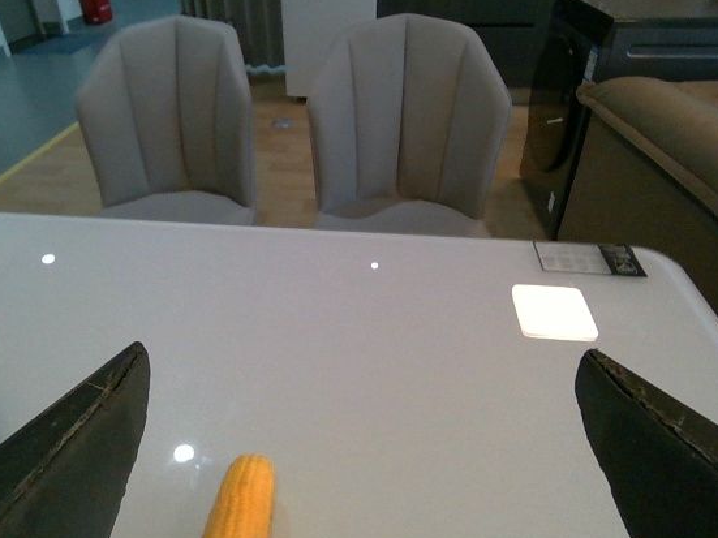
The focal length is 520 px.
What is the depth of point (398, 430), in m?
0.507
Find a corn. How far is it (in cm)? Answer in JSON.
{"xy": [239, 506], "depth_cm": 37.4}
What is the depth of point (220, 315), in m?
0.664
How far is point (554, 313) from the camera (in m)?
0.653
